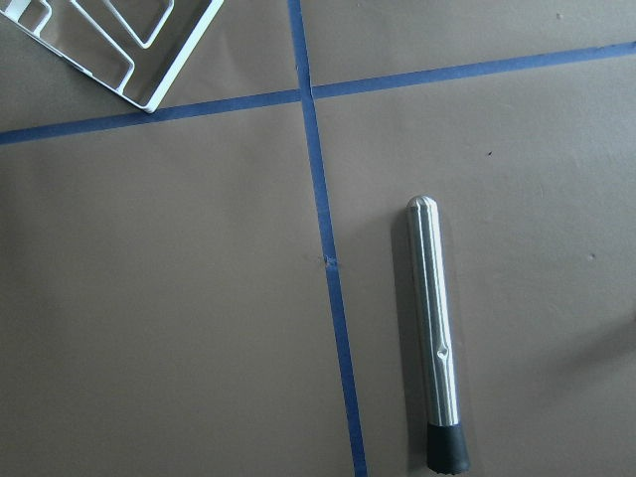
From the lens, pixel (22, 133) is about 0.36 m away.
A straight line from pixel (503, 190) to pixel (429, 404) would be 0.18 m long.
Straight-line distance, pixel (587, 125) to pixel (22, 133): 0.45 m.
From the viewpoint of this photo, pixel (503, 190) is 0.37 m away.
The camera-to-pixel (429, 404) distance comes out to 0.35 m.
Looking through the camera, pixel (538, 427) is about 0.37 m away.
